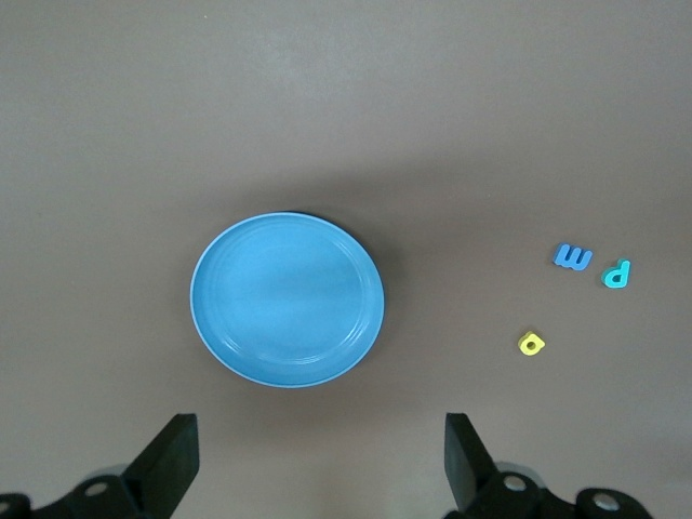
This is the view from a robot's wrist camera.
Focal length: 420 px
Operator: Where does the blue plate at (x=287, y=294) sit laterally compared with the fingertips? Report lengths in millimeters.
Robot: left 56 millimeters
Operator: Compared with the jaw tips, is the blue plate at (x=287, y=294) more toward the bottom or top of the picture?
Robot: top
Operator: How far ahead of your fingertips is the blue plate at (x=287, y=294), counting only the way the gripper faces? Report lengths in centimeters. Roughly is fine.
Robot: 28 centimeters
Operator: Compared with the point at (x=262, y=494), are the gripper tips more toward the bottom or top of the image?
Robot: top
